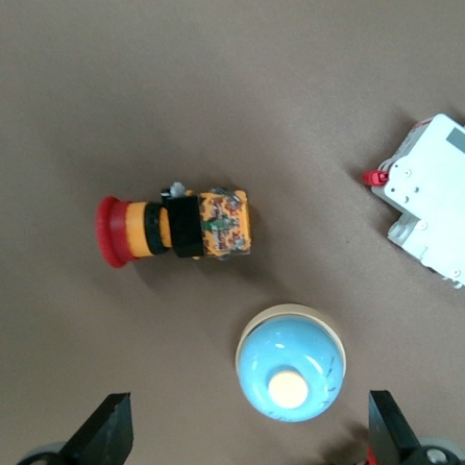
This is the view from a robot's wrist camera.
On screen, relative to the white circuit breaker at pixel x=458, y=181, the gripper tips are lower.
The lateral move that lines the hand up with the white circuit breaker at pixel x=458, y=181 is 3.8 in right.
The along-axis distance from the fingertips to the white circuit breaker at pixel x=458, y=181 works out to 1.3 in.
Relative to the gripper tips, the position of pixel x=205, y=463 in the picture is lower.
